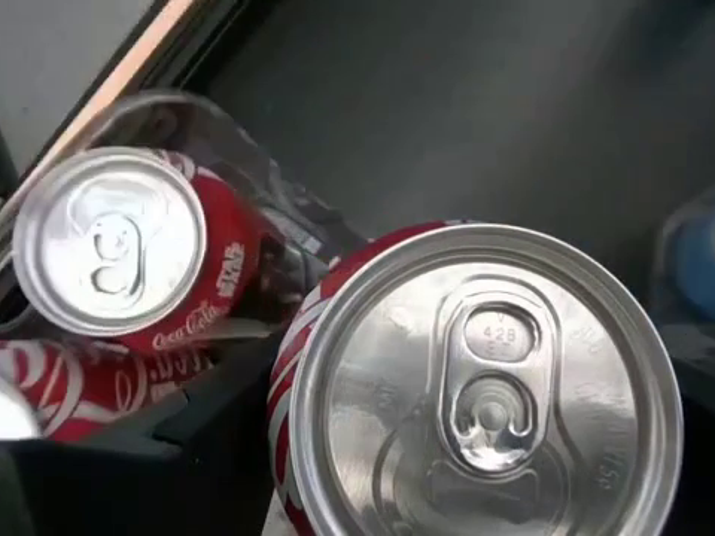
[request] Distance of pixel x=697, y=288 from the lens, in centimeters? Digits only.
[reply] 22.0
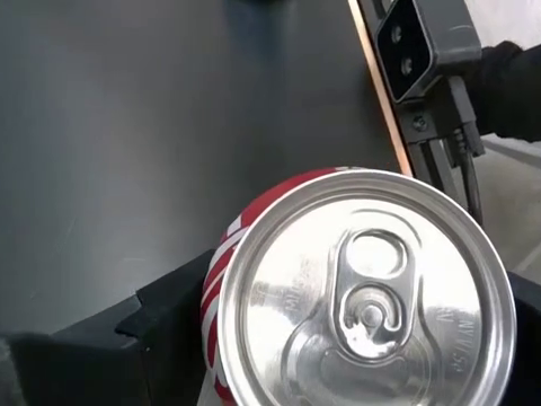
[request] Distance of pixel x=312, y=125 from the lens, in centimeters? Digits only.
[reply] 20.0
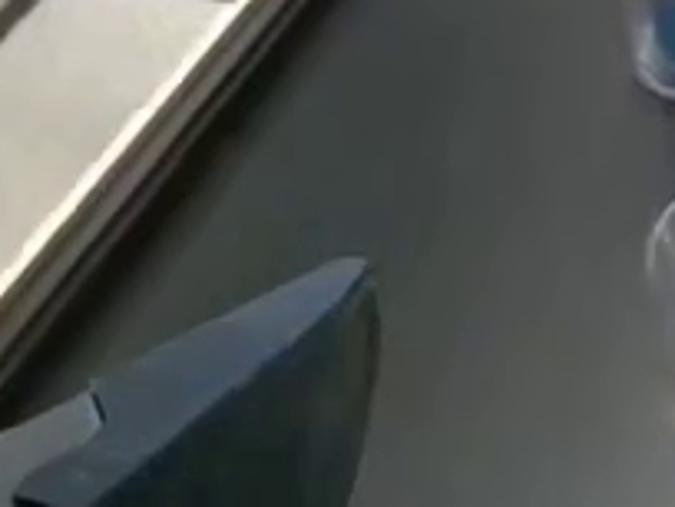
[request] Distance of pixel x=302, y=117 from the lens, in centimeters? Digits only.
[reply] 51.0
